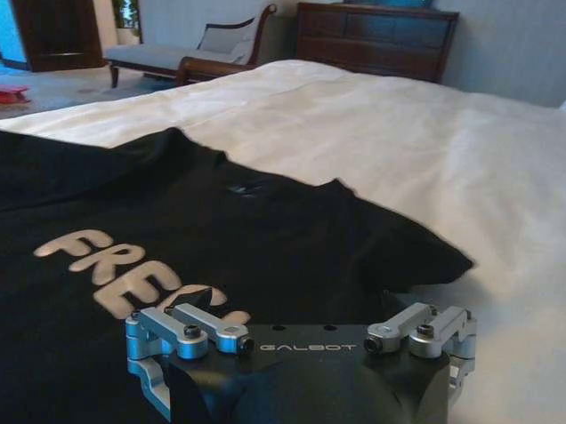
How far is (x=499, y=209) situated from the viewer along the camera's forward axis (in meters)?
0.396

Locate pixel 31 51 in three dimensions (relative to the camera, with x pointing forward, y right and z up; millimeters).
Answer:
(3821, -2791, 1791)

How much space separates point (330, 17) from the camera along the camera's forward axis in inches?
103.22

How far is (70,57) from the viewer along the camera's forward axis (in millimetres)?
4147

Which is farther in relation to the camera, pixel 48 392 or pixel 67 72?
pixel 67 72

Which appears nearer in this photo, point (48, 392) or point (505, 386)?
point (48, 392)

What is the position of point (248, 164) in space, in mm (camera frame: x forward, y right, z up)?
(456, -45, 62)

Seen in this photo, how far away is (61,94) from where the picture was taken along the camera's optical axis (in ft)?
10.279

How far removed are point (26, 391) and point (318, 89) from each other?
2.835 feet

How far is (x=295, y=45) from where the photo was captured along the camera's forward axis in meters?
2.838

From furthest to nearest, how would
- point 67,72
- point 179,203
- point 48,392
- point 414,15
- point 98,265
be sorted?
point 67,72 → point 414,15 → point 179,203 → point 98,265 → point 48,392

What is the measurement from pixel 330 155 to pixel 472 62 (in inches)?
114.42

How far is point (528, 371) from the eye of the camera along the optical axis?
0.725 ft

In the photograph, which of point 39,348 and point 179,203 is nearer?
point 39,348

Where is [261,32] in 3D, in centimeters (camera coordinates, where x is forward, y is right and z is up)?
(265.2, -16.6, 137.1)

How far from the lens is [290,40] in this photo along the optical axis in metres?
2.960

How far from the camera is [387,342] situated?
12.2cm

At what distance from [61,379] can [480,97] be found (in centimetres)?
127.5

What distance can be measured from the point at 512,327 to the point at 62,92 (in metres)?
3.919

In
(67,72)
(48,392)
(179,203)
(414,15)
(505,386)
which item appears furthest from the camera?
(67,72)

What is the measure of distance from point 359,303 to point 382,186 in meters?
0.218

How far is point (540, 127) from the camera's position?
725 millimetres

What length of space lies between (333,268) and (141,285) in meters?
0.147
